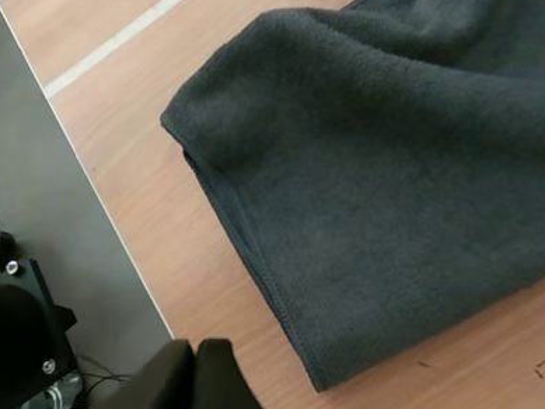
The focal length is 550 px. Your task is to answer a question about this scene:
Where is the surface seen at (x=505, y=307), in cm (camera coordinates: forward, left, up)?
(26.2, -11.2, -5.0)

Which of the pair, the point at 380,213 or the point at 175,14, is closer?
the point at 380,213

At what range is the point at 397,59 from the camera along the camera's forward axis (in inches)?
11.23

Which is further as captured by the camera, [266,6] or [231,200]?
[266,6]

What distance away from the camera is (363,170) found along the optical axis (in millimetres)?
291

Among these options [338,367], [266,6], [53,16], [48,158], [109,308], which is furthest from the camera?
[48,158]

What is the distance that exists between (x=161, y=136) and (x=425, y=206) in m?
0.168

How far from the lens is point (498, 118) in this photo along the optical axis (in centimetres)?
28.0

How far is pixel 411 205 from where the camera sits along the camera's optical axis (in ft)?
0.911

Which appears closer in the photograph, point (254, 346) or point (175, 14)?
point (254, 346)

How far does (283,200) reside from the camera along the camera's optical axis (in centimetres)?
30.1

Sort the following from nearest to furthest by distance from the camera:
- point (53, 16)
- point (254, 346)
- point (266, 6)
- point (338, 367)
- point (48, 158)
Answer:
1. point (338, 367)
2. point (254, 346)
3. point (266, 6)
4. point (53, 16)
5. point (48, 158)

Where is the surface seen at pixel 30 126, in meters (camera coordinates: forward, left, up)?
(1.231, 0.556, 0.178)

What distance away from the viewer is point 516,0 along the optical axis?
11.97 inches

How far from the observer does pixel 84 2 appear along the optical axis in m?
0.400

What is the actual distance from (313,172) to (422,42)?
94 mm

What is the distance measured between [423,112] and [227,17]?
0.152 metres

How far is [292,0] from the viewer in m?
0.353

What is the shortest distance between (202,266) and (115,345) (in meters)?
0.783

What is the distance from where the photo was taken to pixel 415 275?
26.5 cm

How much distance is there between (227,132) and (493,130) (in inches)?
5.46

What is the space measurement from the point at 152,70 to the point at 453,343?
9.88 inches

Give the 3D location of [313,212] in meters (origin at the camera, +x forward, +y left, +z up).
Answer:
(0.293, -0.022, -0.004)
